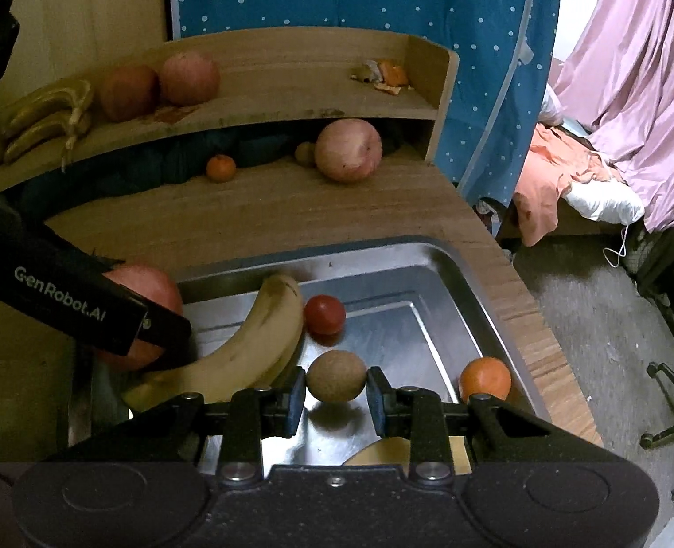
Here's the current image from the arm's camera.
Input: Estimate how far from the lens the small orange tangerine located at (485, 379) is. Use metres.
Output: 0.169
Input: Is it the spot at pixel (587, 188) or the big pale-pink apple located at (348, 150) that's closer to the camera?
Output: big pale-pink apple located at (348, 150)
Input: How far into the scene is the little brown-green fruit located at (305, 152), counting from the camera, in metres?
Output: 0.322
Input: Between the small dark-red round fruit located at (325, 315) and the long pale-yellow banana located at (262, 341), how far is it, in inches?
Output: 1.7
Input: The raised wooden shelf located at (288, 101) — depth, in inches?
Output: 11.8
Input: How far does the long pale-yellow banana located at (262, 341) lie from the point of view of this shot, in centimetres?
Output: 17.2
